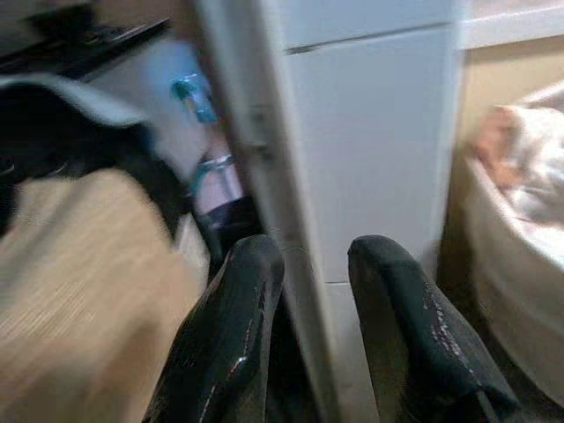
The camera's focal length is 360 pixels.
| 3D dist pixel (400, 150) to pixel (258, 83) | 13.5 cm. |
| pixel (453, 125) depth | 29.6 cm. |
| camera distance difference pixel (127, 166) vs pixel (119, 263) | 3.4 cm. |
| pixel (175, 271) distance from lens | 20.7 cm. |
